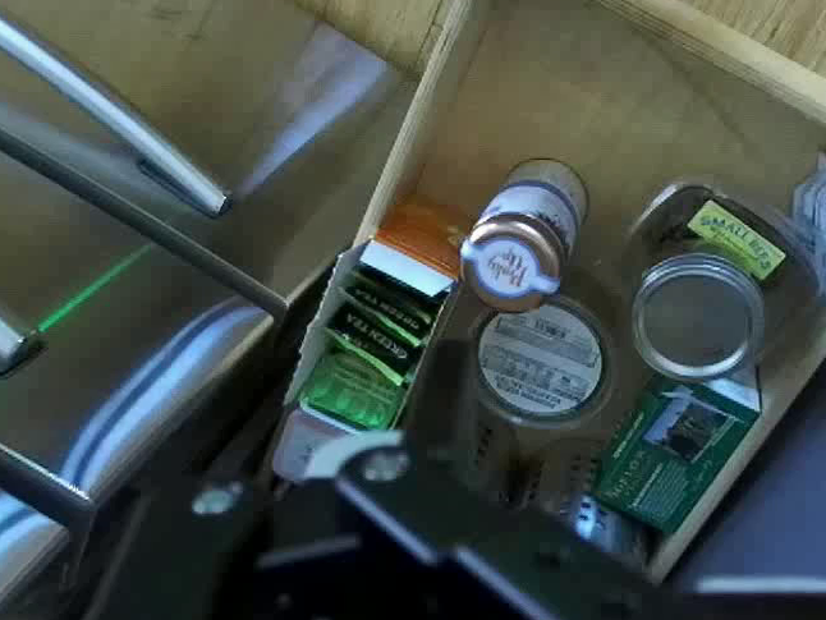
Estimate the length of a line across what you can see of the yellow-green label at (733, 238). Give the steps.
Real size: about 6.6 cm
Edge pixels: (698, 212), (774, 268)
Size in pixels = sqrt((774 - 698)^2 + (268 - 212)^2) = 94 px
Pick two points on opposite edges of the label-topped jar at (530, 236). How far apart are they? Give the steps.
Real size: about 6.3 cm
Edge pixels: (485, 209), (567, 259)
Size in pixels = sqrt((567 - 485)^2 + (259 - 209)^2) = 96 px
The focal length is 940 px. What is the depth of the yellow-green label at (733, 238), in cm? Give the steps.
Depth = focal length * real size / size in pixels = 940 * 6.6 / 94 = 66.0 cm
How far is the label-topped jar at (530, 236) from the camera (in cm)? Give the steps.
Depth = focal length * real size / size in pixels = 940 * 6.3 / 96 = 61.7 cm
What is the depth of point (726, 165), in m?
0.689
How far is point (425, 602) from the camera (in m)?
0.100
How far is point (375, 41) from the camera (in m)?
1.252
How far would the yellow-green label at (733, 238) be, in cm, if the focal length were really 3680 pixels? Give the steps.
Depth = focal length * real size / size in pixels = 3680 * 6.6 / 94 = 258.4 cm
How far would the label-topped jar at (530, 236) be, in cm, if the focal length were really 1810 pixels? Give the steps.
Depth = focal length * real size / size in pixels = 1810 * 6.3 / 96 = 118.8 cm
